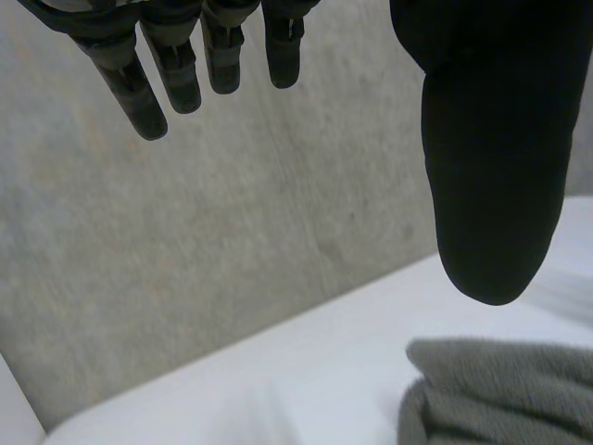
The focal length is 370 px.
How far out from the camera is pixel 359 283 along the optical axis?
77.4 cm

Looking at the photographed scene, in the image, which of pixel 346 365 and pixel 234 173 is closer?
pixel 346 365

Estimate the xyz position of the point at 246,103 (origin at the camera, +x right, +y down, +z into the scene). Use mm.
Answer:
(-92, -224, 665)

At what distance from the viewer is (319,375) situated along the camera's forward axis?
539 mm

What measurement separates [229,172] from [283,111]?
155 mm

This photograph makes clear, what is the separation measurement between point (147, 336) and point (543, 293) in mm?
682

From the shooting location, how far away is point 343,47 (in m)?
0.701

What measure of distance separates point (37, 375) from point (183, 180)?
0.423 m

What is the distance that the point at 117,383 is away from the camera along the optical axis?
666 millimetres

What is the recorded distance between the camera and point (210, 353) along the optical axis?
0.704 metres

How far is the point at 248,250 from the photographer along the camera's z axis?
0.702m

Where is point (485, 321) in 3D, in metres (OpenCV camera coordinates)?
(0.279, 0.142, 0.538)

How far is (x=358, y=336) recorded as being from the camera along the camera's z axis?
0.602 meters

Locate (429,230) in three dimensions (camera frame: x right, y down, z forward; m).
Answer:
(0.293, 0.011, 0.807)

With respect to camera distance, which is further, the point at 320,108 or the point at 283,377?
the point at 320,108

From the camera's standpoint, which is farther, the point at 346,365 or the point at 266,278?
the point at 266,278

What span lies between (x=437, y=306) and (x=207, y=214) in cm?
43.8

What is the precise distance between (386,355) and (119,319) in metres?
0.471

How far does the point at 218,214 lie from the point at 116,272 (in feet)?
0.675

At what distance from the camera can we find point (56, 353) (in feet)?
2.077

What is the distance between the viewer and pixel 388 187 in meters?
0.767
